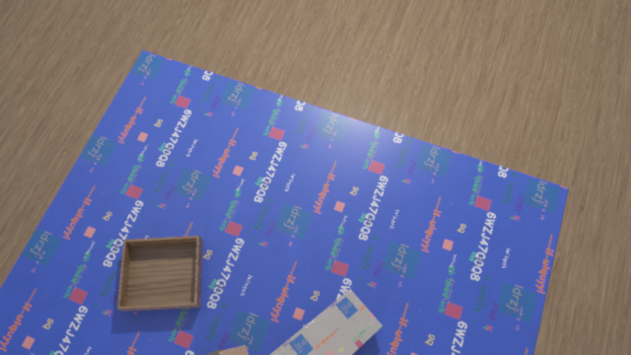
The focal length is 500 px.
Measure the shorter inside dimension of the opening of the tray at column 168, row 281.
12 cm
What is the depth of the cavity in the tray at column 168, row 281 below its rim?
3 cm
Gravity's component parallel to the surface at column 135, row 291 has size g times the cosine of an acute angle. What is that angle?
90°
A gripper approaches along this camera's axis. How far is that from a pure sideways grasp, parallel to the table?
69°
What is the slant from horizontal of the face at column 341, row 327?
24°
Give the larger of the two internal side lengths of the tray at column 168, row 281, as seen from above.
14 cm
